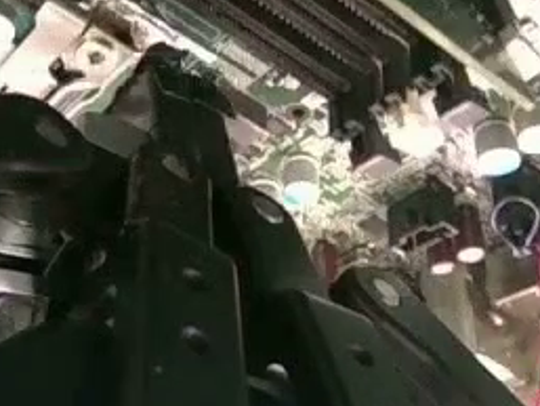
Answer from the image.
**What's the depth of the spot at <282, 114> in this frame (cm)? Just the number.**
18.2

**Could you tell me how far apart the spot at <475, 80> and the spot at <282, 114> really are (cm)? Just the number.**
4.2

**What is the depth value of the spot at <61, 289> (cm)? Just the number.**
11.2

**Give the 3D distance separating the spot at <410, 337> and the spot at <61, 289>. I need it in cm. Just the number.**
4.6

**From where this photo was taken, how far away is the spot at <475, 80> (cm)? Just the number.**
15.5

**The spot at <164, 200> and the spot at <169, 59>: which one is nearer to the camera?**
spot at <164, 200>

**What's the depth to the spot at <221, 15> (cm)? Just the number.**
15.4

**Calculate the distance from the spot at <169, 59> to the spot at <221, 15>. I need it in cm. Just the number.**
1.3

